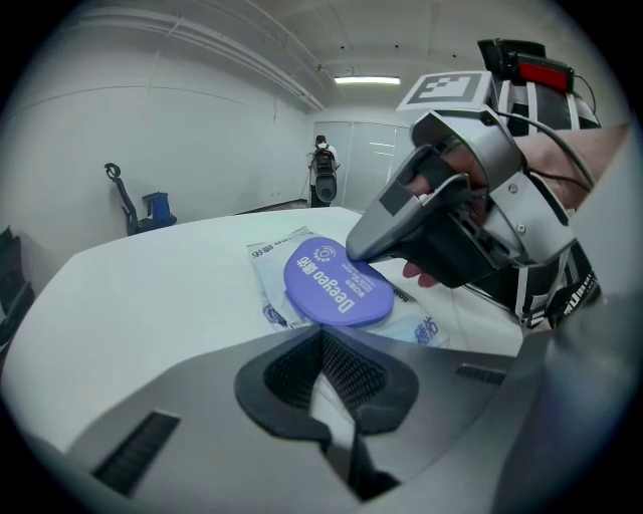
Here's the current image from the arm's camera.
The photo places the spot at pixel (204, 340) at a depth of eleven centimetres.
Depth-wise, of the spot at pixel (208, 182) and the spot at pixel (390, 151), the nearer is the spot at pixel (208, 182).
A string stretched from the spot at pixel (362, 197) to the spot at pixel (291, 149) would measure two hundred eighteen centimetres.
